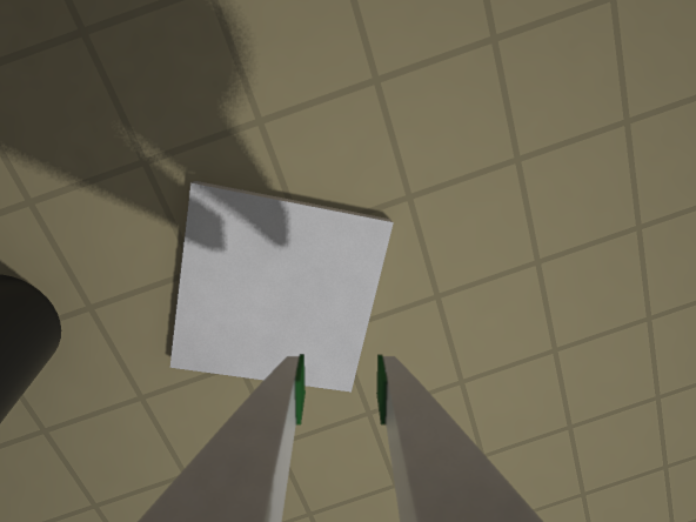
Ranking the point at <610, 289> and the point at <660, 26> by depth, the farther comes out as the point at <610, 289>.
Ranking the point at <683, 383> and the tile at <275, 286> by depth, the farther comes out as the point at <683, 383>.
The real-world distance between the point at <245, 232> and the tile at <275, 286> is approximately 3 centimeters.
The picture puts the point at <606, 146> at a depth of 19 centimeters.
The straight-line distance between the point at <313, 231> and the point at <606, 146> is 13 centimeters.
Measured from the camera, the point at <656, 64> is 18 centimeters away.
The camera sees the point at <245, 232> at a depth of 18 centimeters.
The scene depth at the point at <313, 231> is 18 centimeters.
